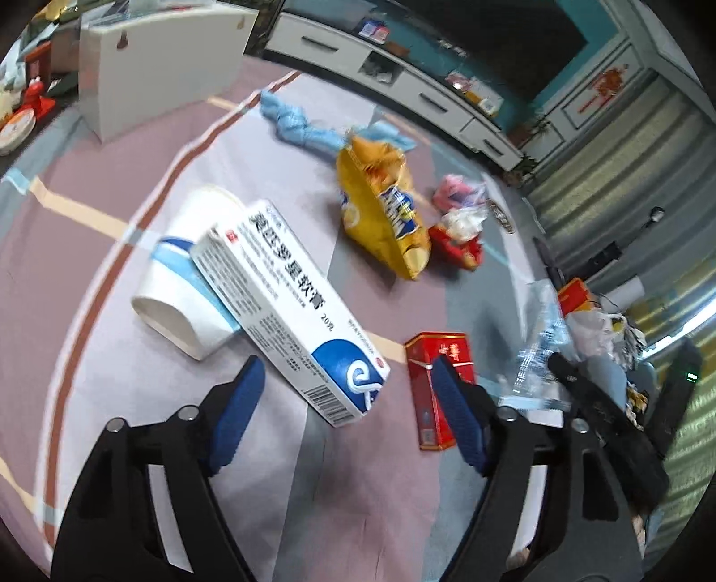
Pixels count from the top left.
(1) What's the as-the-crow-flies distance from the point at [572, 389] to the point at [389, 254], in cm? Digits only.
Solution: 19.7
(2) Tell me how far into the scene the point at [389, 254] sits, measured from the camera. Answer in cm. Digits only.
Solution: 20.6
(3) The point at [151, 103] vs the point at [496, 158], which is nearer the lens?
Solution: point at [151, 103]
(4) closest to cam between the point at [338, 220] and the point at [351, 326]?
Solution: point at [351, 326]
(5) Measure the point at [351, 326] to the point at [338, 220], straight line. Answer in cm. Digits only.
Solution: 11.7
